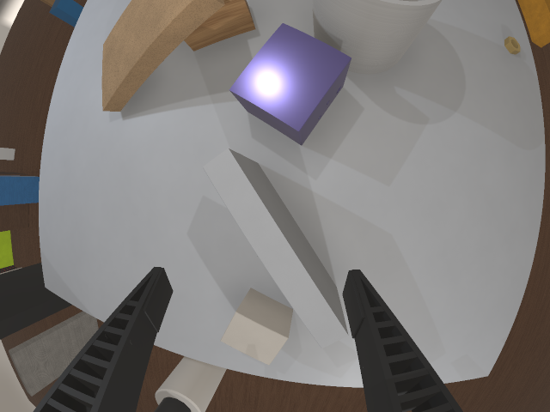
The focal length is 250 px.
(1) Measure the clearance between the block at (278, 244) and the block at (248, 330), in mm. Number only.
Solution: 34
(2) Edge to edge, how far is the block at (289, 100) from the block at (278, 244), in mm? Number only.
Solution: 43
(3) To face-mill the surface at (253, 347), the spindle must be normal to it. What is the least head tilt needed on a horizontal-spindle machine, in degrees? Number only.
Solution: 90
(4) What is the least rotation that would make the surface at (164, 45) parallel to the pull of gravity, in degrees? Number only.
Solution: 0
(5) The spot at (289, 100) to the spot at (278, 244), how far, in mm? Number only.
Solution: 121
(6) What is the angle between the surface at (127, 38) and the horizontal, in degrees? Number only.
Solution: 27
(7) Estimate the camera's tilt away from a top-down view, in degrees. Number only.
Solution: 9
